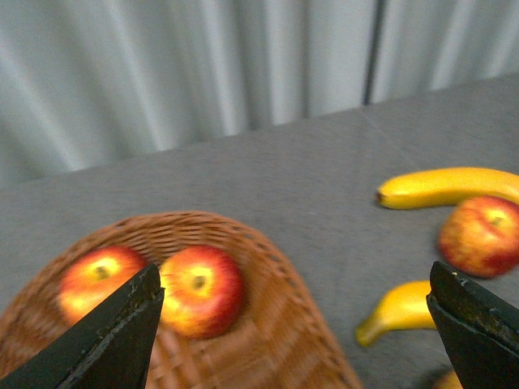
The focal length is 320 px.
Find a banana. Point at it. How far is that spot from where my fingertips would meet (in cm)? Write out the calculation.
Where the fingertips would meet: pixel (287, 267), depth ≈ 10.2 cm
Banana: pixel (436, 186), depth ≈ 35.9 cm
Forward = object depth − fingertip depth = 35.9 − 10.2 = 25.7 cm
Right of the fingertips ≈ 18.9 cm
Down from the fingertips ≈ -3.5 cm
Straight-line distance = √(forward² + right² + down²) = √(25.7² + 18.9² + (-3.5)²) = 32.1 cm
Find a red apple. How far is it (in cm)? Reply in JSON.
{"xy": [100, 271], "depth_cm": 25.2}
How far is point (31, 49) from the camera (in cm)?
38.4
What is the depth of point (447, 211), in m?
0.376
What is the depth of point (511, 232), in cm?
26.9
